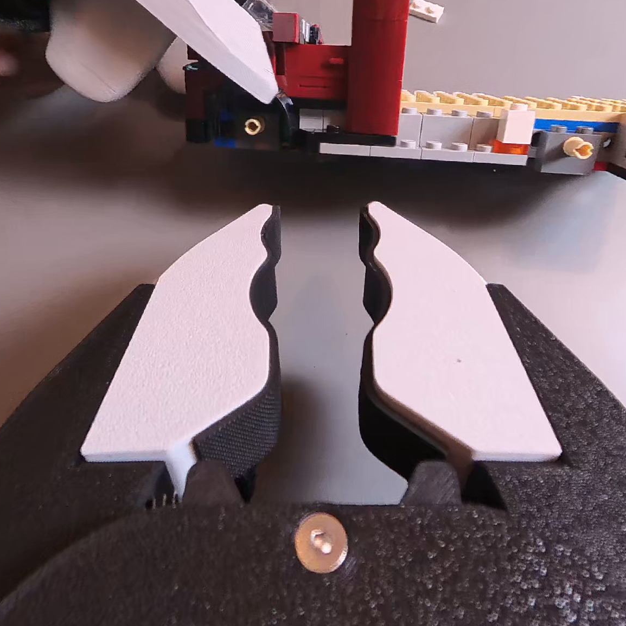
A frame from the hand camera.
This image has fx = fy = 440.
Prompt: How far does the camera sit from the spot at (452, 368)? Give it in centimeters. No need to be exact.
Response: 8 cm

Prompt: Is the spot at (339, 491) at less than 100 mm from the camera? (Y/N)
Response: N

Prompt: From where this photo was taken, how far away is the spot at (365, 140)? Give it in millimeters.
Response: 131 mm

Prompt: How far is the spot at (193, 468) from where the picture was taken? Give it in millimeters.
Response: 65 mm

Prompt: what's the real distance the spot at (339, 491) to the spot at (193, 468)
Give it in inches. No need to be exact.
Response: 4 in

